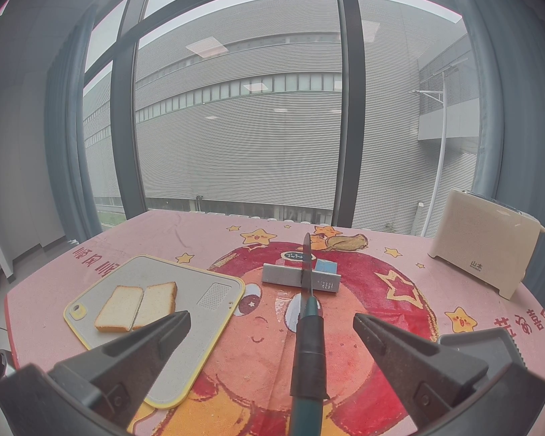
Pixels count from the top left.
Prompt: Relative to the point at x=312, y=316, how far back does the point at x=211, y=144 sit? Give it in millimeters. Digits only.
Response: 809

Prompt: What's the distance to the point at x=196, y=293 from the camera position? Give it in millimeters. Digits only.
Response: 228

Prompt: How far off is the point at x=196, y=293 from the point at x=265, y=279? Give it in millimeters. Digits only.
Response: 104

Prompt: How far into the scene is the point at x=349, y=164, counting from the camera? Give it in millimeters. Digits only.
Response: 641

Prompt: Nearer to camera: the point at x=258, y=257, or the point at x=265, y=279?
Response: point at x=265, y=279

Prompt: Looking at this photo, what's the depth of the point at x=250, y=291? Give it in millimeters. Digits only.
Response: 244

